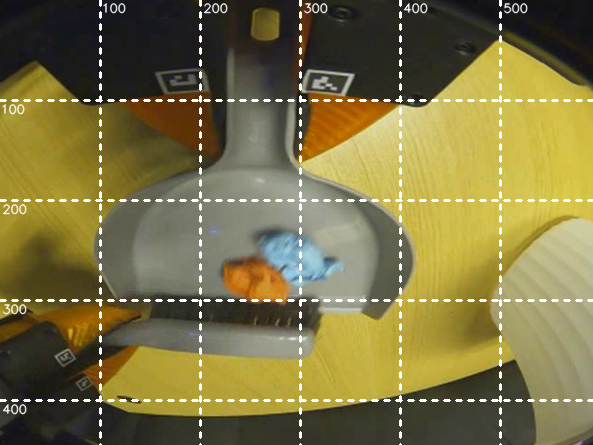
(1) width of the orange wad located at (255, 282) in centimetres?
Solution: 4.3
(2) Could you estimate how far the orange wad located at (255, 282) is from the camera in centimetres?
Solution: 19.6
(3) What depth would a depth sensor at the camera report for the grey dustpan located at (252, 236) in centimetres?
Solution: 19.5
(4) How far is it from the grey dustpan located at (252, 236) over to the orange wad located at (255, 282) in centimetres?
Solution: 3.5
